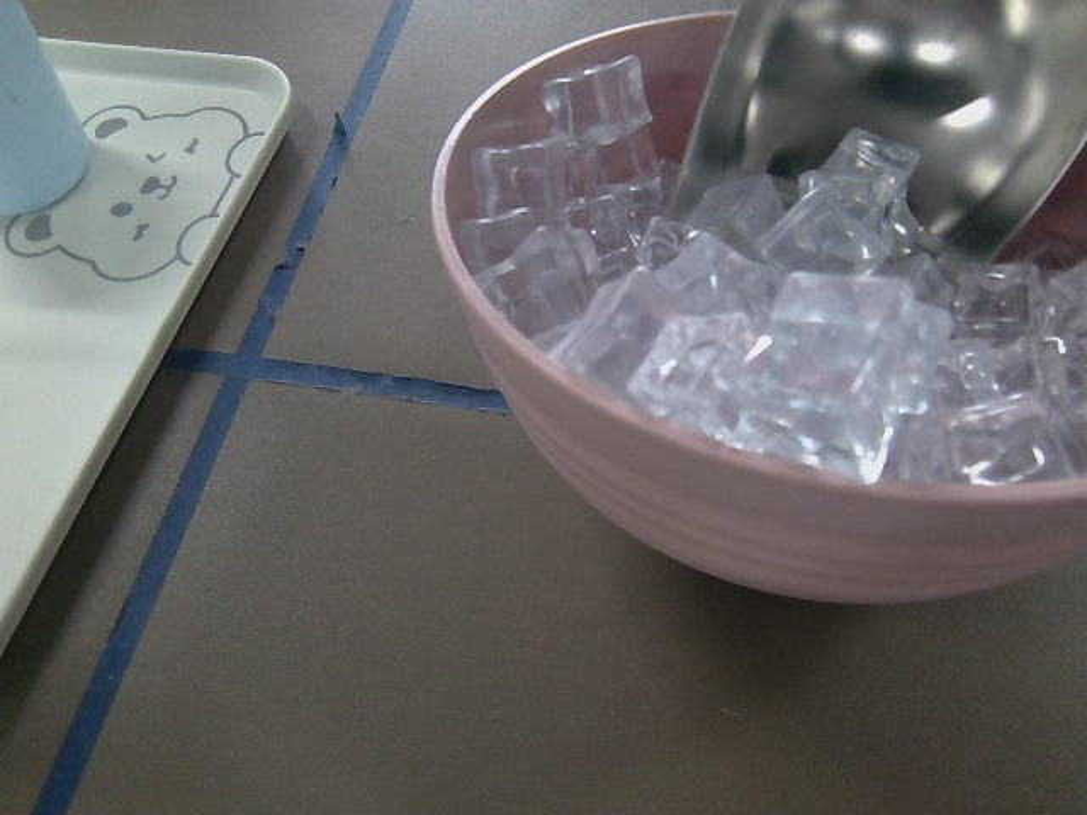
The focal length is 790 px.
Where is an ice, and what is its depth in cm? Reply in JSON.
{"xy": [598, 106], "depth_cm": 22.8}
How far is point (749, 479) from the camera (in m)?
0.14
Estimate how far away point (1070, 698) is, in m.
0.22
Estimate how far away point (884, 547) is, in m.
0.14
